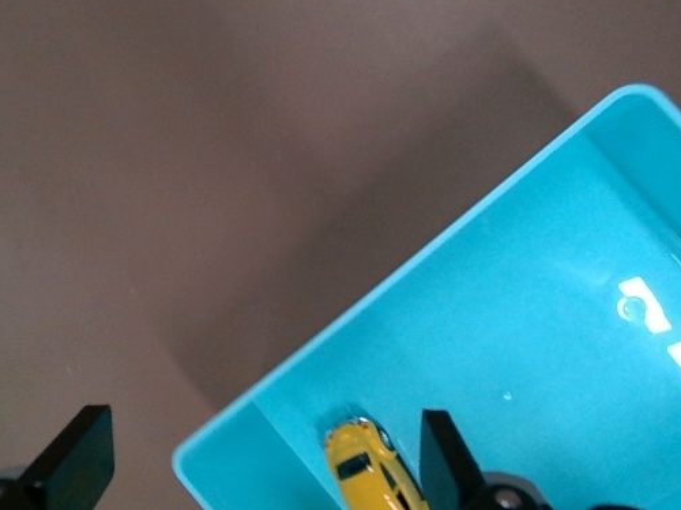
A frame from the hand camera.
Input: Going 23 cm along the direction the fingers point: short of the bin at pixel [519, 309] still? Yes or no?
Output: no
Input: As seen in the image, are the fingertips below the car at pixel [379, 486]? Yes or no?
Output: no
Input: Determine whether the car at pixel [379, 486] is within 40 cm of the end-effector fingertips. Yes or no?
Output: yes
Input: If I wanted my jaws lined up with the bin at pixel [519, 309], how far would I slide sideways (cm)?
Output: right by 14.9 cm
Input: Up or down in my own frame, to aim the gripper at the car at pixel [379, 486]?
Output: down
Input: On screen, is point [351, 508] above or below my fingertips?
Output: below
